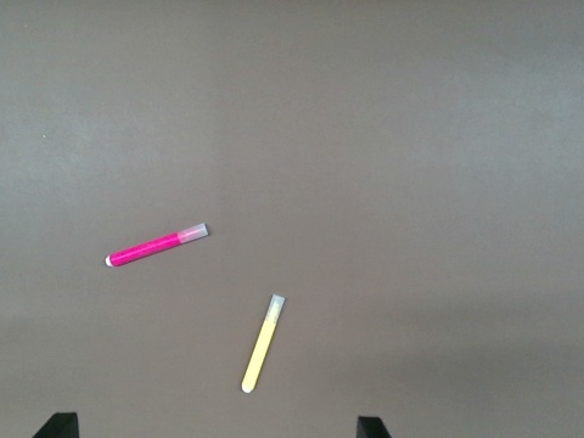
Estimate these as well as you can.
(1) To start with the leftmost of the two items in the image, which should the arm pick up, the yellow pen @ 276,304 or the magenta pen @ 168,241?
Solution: the magenta pen
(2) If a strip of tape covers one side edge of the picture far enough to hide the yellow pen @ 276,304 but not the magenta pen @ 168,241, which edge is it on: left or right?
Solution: right
